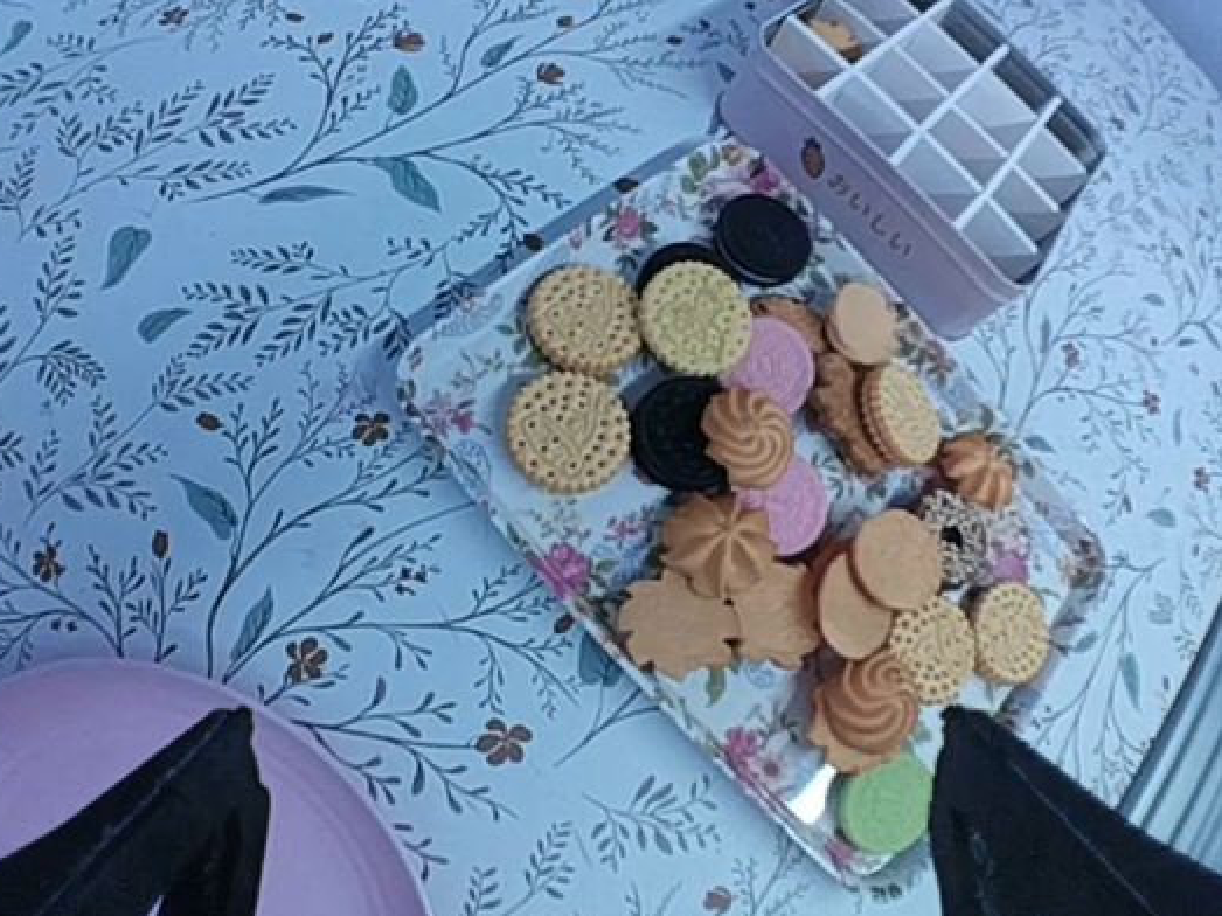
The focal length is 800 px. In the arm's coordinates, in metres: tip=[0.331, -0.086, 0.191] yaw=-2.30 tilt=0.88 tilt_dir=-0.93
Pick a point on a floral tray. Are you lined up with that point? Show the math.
Floral tray: at (587, 545)
Where the gripper would land if it went straight down: (470, 713)
Offset right in the image ≈ 0.042 m
Offset up in the image ≈ 0.064 m
Image right, in the arm's axes = (cos(yaw), sin(yaw)) = (cos(-2.30), sin(-2.30)) = (-0.666, -0.746)
Image up, in the arm's axes = (-sin(yaw), cos(yaw)) = (0.746, -0.666)
Move = offset right * image right + offset up * image up = 0.042 * (-0.666, -0.746) + 0.064 * (0.746, -0.666) = (0.020, -0.074) m
Goal = tip + move = (0.331, -0.086) + (0.020, -0.074) = (0.351, -0.160) m
Length of the move = sqrt(0.020^2 + (-0.074)^2) = 0.077 m
Lined up (within 0.02 m)? 0.077 >= 0.02, so no
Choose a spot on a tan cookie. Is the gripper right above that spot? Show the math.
Tan cookie: at (566, 419)
Where the gripper would land if it went straight down: (470, 713)
Offset right in the image ≈ 0.031 m
Offset up in the image ≈ 0.109 m
Image right, in the arm's axes = (cos(yaw), sin(yaw)) = (cos(-2.30), sin(-2.30)) = (-0.666, -0.746)
Image up, in the arm's axes = (-sin(yaw), cos(yaw)) = (0.746, -0.666)
Move = offset right * image right + offset up * image up = 0.031 * (-0.666, -0.746) + 0.109 * (0.746, -0.666) = (0.061, -0.096) m
Goal = tip + move = (0.331, -0.086) + (0.061, -0.096) = (0.392, -0.182) m
Length of the move = sqrt(0.061^2 + (-0.096)^2) = 0.114 m
Lined up (within 0.02 m)? 0.114 >= 0.02, so no
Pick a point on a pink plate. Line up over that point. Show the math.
Pink plate: at (47, 739)
Where the gripper would land if it went straight down: (470, 713)
Offset right in the image ≈ -0.149 m
Offset up in the image ≈ -0.026 m
Image right, in the arm's axes = (cos(yaw), sin(yaw)) = (cos(-2.30), sin(-2.30)) = (-0.666, -0.746)
Image up, in the arm's axes = (-sin(yaw), cos(yaw)) = (0.746, -0.666)
Move = offset right * image right + offset up * image up = -0.149 * (-0.666, -0.746) + (-0.026) * (0.746, -0.666) = (0.080, 0.128) m
Goal = tip + move = (0.331, -0.086) + (0.080, 0.128) = (0.411, 0.042) m
Length of the move = sqrt(0.080^2 + 0.128^2) = 0.151 m
Lined up before moving (within 0.02 m)? 0.151 >= 0.02, so no
